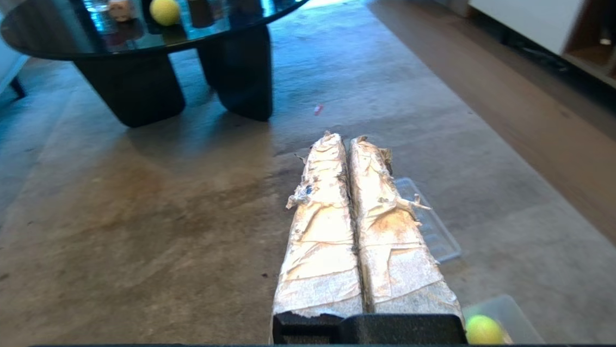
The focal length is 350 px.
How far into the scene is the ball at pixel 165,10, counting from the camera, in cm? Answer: 83.1 centimeters.
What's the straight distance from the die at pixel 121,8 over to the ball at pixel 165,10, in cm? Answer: 15.7 centimeters.
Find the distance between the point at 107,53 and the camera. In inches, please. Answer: 31.1 inches.
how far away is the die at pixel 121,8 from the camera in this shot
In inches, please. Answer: 35.4 inches.
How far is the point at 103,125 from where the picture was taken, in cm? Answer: 137.9 centimeters.
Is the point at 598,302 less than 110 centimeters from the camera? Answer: Yes.
